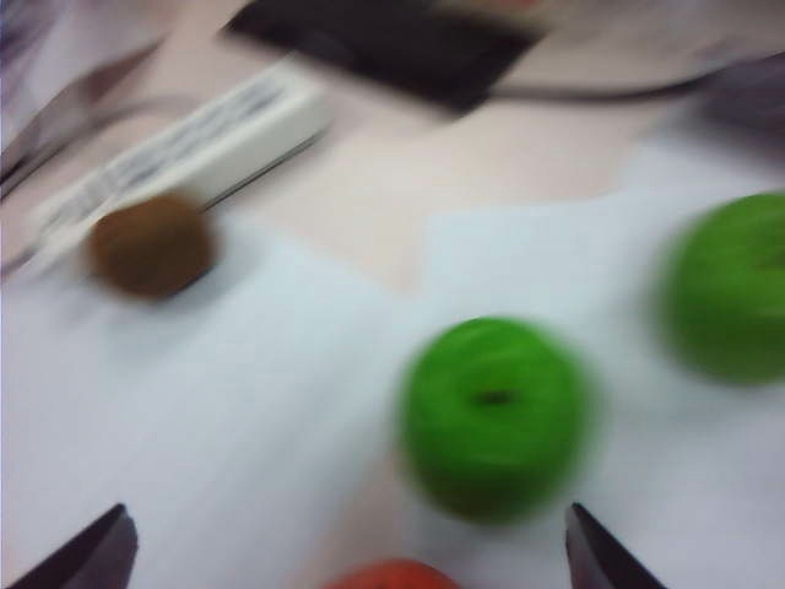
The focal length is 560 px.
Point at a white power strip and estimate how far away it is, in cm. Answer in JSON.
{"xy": [274, 115], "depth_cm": 36.9}
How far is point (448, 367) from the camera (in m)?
0.211
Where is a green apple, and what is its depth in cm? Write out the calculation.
Location: (494, 395)
Opposite edges: (455, 513), (527, 325)
Span in pixels = √((527 − 455)² + (513 − 325)²) = 201 px
Real span ≈ 7.6 cm
Distance from the camera = focal length × real span ÷ span in pixels = 560 × 7.6 ÷ 201 = 21.2 cm
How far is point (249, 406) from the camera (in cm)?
29.8
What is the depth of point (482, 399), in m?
0.201
